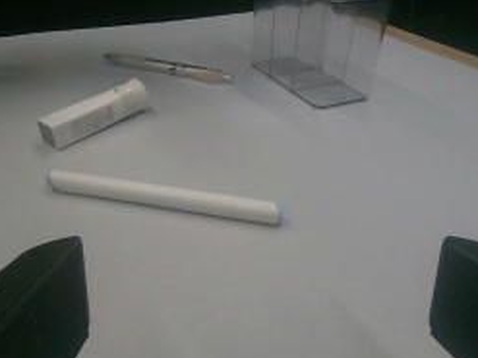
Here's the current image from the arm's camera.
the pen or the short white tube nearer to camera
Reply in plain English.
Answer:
The short white tube, by the look of it.
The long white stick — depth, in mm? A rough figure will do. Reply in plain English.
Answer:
249 mm from the camera.
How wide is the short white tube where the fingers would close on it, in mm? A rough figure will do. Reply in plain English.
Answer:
25 mm wide.
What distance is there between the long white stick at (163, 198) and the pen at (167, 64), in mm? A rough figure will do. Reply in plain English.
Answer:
Around 230 mm, point to point.
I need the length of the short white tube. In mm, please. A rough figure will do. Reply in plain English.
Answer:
around 90 mm
